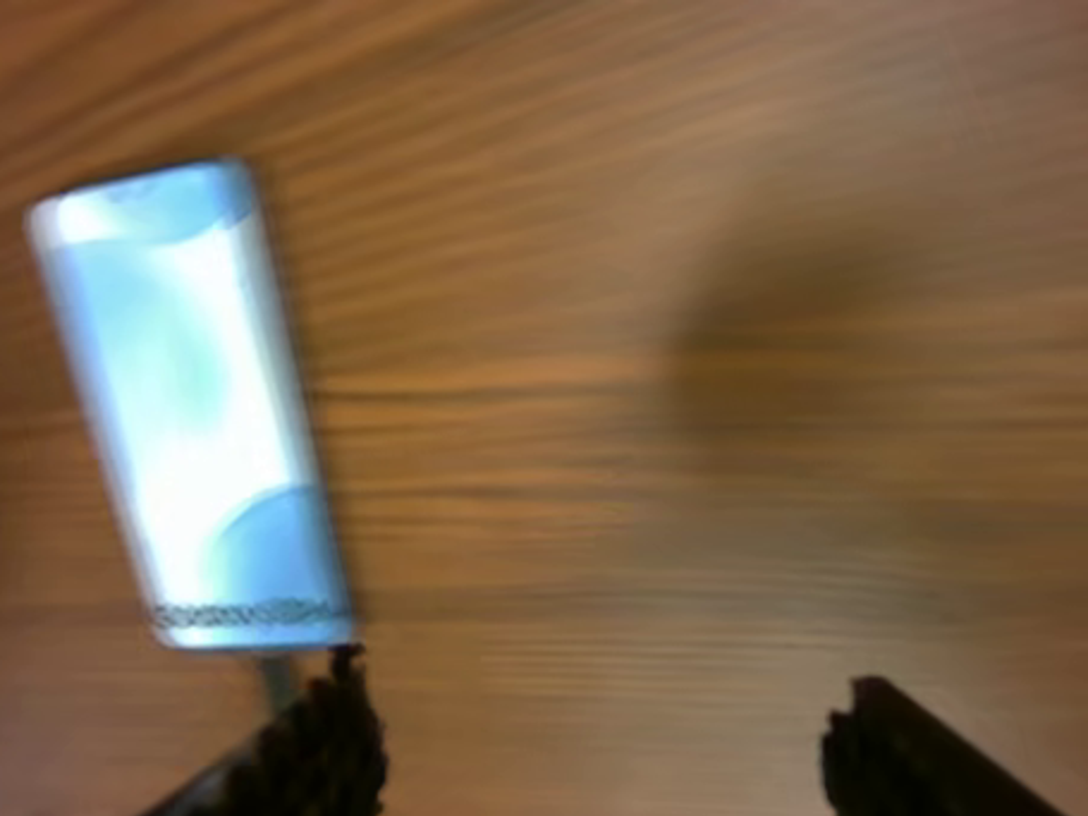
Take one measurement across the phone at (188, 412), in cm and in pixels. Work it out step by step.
Real size ≈ 15.6 cm
Endpoints: (133, 174), (243, 647)
Apparent size = sqrt((243 - 133)^2 + (647 - 174)^2) = 486 px
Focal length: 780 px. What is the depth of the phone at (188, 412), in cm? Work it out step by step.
Depth = focal length * real size / apparent size = 780 * 15.6 / 486 = 25.0 cm
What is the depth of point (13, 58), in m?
0.240
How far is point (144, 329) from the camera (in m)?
0.243
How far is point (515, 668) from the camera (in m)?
0.252
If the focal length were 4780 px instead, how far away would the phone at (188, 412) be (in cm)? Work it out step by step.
Depth = focal length * real size / apparent size = 4780 * 15.6 / 486 = 153.4 cm
